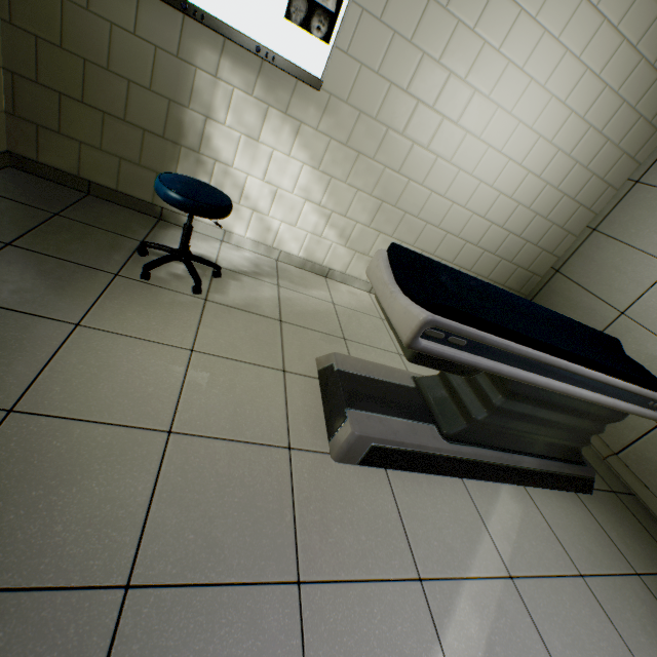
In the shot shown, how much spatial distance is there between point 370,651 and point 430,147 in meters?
3.08

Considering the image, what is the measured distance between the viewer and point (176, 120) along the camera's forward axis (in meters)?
2.33

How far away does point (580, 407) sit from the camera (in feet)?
6.03

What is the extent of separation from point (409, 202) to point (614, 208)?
6.71ft

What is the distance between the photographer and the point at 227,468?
1.27m

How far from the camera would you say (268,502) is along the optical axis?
1.24m

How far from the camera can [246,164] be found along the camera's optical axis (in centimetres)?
256

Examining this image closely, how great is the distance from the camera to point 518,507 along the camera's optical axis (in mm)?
1813

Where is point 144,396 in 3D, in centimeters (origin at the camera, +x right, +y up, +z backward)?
(-76, -28, -136)

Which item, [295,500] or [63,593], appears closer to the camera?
[63,593]

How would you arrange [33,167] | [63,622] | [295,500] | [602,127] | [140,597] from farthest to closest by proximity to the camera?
[602,127], [33,167], [295,500], [140,597], [63,622]

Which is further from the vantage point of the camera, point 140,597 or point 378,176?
point 378,176

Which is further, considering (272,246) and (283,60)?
(272,246)

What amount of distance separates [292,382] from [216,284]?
3.10ft

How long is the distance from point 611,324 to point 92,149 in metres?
4.43

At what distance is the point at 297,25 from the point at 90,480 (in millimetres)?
2652

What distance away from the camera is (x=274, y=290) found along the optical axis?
2.58 m

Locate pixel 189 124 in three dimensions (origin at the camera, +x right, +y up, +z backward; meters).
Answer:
(-1.00, 1.46, -2.36)

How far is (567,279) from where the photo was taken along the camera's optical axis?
3400 millimetres

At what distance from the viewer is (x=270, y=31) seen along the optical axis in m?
2.06

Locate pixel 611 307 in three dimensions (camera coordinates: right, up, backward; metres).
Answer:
(2.56, 0.19, -2.97)

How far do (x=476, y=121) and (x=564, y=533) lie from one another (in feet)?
9.53

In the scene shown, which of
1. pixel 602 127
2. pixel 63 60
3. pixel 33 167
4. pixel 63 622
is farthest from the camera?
pixel 602 127
